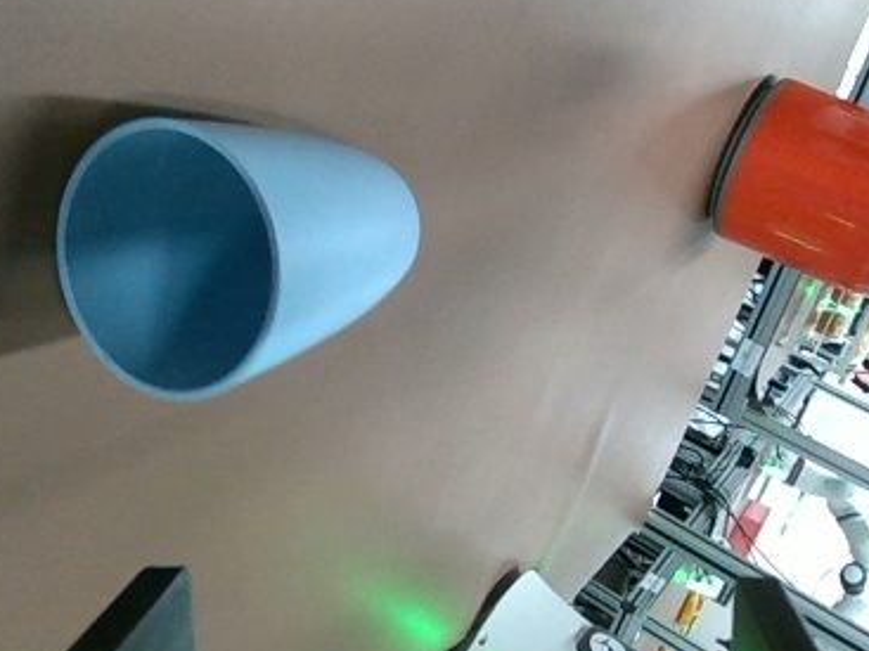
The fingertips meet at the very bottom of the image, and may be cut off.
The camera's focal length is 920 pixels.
Estimate the sideways and vertical offset of the cup at (x=230, y=259) from the gripper's line of sight. Measure in mm.

91 mm left and 56 mm up to line up with the cup at (x=230, y=259).

Ignoring left-right and up-down, how far ahead of the fingers along the approach axis is the cup at (x=230, y=259) (mm)?

Roughly 159 mm ahead of the tips.

